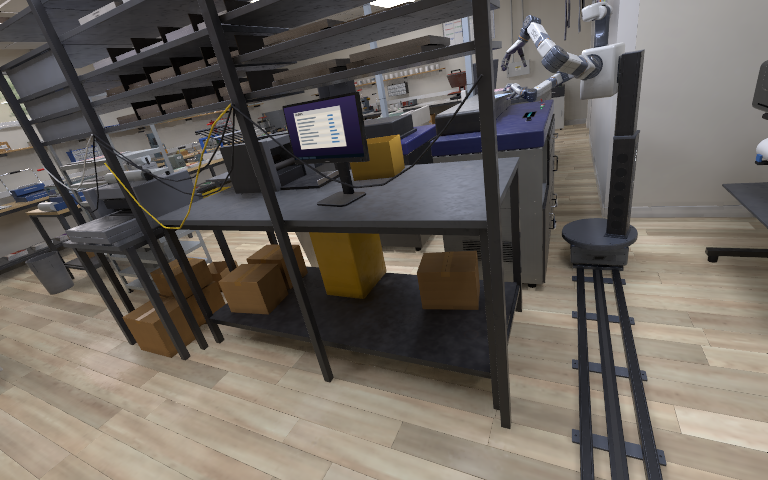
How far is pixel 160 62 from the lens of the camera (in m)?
1.730

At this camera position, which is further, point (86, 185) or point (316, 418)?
point (86, 185)

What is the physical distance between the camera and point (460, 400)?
67.79 inches

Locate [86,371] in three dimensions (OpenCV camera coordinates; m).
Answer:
(-2.110, 0.932, 2.503)

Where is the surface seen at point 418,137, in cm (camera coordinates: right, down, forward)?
(29.6, -87.9, 302.9)

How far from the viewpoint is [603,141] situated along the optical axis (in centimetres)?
344.7

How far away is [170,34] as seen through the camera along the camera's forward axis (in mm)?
1570

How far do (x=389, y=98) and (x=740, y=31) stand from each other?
22.708ft

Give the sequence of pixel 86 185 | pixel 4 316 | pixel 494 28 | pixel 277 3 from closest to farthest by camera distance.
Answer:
pixel 277 3, pixel 86 185, pixel 4 316, pixel 494 28

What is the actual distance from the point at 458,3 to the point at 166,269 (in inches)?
85.61

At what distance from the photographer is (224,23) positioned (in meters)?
1.321

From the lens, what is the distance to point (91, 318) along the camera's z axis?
3239 mm

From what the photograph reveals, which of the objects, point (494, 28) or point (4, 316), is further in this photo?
point (494, 28)

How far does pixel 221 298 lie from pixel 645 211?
3.665 metres

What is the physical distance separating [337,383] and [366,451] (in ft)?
1.507

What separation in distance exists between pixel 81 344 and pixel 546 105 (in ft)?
13.701

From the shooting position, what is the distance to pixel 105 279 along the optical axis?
4073mm

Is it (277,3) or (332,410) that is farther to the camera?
(332,410)

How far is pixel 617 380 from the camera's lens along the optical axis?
5.457 ft

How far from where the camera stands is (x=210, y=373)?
7.352 feet

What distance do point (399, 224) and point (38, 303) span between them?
4.536 m

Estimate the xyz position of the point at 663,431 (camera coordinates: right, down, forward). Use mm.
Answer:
(1121, 768, 1416)

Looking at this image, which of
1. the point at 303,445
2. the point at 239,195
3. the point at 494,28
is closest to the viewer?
the point at 303,445
